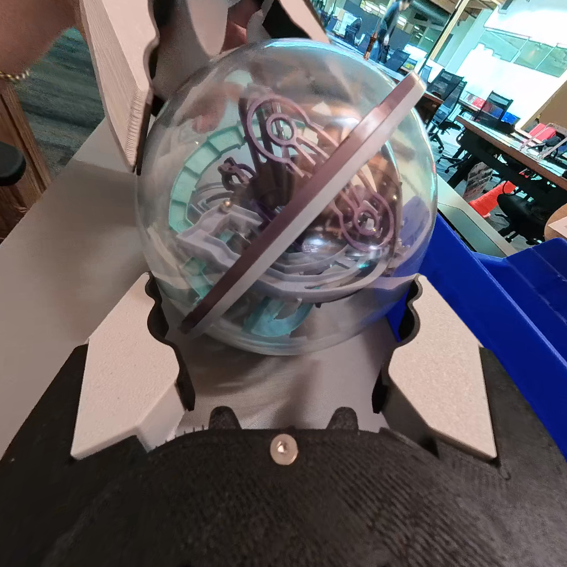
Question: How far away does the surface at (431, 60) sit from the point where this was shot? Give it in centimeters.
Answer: 493.7 cm or so.

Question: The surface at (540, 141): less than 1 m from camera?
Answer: No.

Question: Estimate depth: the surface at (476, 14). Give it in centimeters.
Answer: The camera is 482.6 cm from the surface at (476, 14).

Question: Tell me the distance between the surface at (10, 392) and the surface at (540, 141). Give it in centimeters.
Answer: Straight line: 328.1 cm.

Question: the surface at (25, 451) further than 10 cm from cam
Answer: No.

